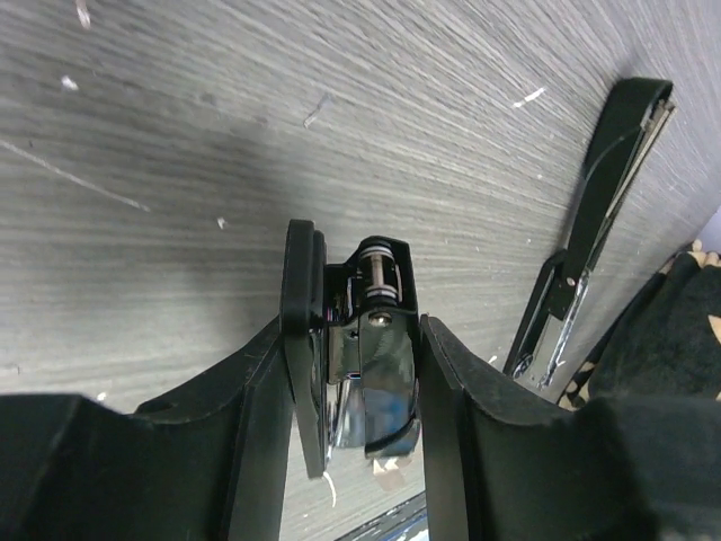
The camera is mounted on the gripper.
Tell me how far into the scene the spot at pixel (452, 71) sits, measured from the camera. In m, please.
0.171 m

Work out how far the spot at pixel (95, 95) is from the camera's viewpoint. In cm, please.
10.3 cm

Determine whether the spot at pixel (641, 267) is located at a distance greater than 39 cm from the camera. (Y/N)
Y

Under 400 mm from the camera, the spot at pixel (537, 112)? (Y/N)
Y

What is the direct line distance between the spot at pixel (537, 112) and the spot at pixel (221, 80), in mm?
167 mm

